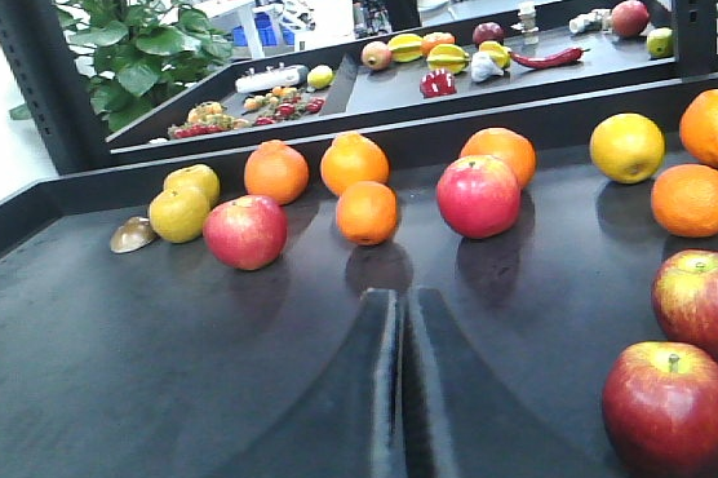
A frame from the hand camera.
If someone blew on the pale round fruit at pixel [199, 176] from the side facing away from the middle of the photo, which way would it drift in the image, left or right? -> Right
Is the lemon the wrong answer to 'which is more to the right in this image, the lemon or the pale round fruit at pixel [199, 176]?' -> No
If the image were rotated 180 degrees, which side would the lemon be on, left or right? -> Left
